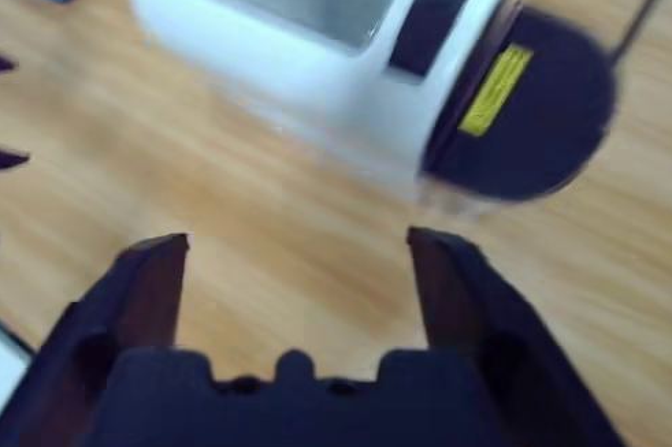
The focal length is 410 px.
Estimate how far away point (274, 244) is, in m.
0.427
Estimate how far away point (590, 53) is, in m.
0.204
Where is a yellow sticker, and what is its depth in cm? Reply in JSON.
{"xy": [508, 69], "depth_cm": 21.5}
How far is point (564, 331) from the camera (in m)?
0.352
